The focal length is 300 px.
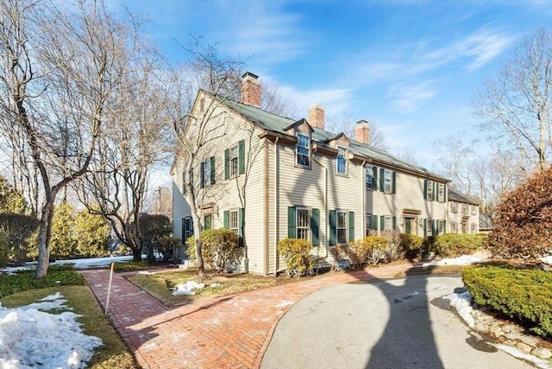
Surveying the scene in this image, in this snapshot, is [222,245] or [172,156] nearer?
[222,245]

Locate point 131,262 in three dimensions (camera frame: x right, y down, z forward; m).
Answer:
(-8.19, 4.40, 16.97)

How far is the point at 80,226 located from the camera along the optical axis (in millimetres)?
19453

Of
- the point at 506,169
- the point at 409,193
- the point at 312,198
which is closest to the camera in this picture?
the point at 312,198

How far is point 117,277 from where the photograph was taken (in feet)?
39.4

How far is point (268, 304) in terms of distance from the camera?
7.57 m

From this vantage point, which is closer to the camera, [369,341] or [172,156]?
[369,341]

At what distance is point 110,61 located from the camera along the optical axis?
36.6ft

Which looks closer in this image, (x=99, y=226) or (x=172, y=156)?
(x=172, y=156)

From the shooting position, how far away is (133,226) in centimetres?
1784

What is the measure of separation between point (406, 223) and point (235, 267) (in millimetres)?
12357

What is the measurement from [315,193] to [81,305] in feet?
30.5

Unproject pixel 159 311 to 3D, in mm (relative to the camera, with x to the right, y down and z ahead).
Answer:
(-2756, 2990, 7055)

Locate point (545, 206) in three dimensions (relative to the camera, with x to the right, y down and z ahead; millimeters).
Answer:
(5469, 455, 6070)

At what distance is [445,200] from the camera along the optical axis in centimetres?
2361

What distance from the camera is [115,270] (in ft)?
46.7

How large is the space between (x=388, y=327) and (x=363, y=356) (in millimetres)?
1495

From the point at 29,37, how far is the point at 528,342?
15150mm

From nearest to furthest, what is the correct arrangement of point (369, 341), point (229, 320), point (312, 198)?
point (369, 341)
point (229, 320)
point (312, 198)

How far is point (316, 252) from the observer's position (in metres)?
13.1

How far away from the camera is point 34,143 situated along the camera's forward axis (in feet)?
33.7

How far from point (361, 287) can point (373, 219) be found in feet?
25.8

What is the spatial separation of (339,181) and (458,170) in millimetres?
33428
